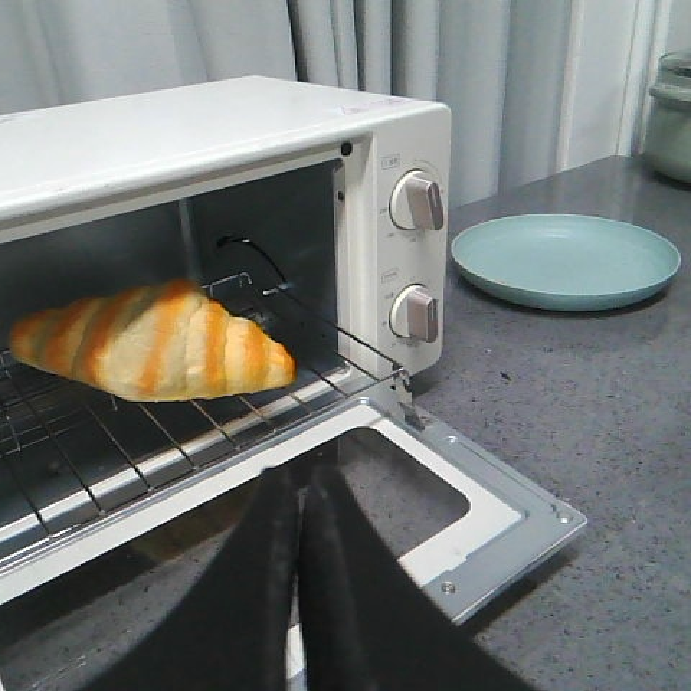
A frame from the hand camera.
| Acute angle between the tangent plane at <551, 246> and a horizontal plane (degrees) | 2 |
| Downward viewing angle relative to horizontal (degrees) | 30 |
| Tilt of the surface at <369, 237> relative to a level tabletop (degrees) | 87 |
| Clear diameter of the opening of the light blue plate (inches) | 7 |
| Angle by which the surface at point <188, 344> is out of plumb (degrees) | 44 |
